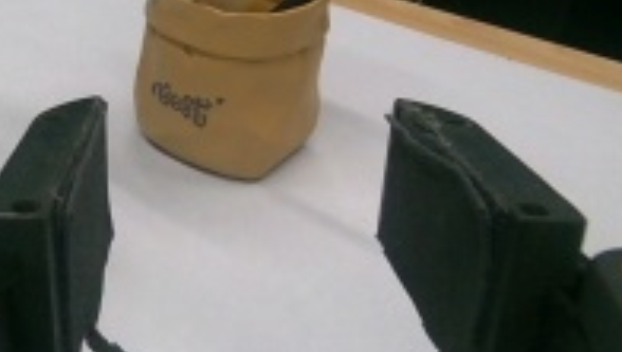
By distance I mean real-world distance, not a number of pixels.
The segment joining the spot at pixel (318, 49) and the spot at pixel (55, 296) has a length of 23.0 centimeters.
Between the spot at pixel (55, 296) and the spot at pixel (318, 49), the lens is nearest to the spot at pixel (55, 296).
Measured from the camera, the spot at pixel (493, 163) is 8.9 centimeters away.
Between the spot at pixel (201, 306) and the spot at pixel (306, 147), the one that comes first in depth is the spot at pixel (201, 306).
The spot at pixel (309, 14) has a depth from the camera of 27.0 centimeters.
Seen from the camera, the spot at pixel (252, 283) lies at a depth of 24.9 centimeters.
